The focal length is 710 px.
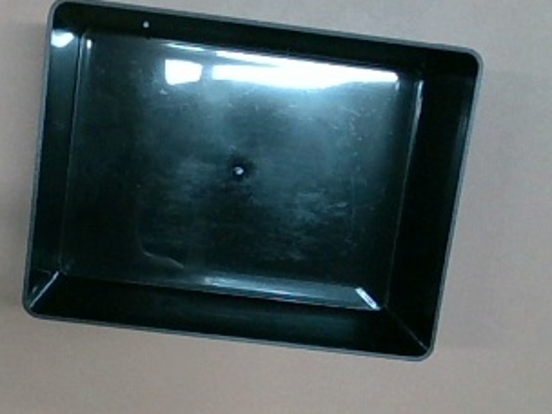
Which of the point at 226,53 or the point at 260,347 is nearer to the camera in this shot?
the point at 226,53

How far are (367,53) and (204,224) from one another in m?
0.20

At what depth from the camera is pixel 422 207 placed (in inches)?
24.47

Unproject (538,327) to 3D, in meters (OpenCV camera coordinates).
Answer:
(0.242, 0.113, 0.688)

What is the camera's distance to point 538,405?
0.70 meters

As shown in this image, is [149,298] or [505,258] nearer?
[149,298]

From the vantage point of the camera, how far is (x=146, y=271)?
2.081 ft

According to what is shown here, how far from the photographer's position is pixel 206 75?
2.023 ft

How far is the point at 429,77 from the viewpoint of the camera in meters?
0.62

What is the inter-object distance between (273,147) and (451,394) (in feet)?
0.95

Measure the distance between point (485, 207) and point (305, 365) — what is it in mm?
220

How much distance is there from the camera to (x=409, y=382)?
26.83 inches

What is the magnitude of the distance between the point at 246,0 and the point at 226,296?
0.864ft

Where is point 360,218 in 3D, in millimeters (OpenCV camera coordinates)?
(75, 11, 653)

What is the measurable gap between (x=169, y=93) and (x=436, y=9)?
24.5cm

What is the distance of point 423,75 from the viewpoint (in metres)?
0.63

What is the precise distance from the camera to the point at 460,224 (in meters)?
0.67

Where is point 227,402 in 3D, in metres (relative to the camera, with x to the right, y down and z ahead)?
(-0.046, 0.184, 0.663)

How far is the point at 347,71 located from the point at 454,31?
3.96 inches

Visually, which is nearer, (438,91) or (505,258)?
(438,91)

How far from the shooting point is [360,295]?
0.66 meters
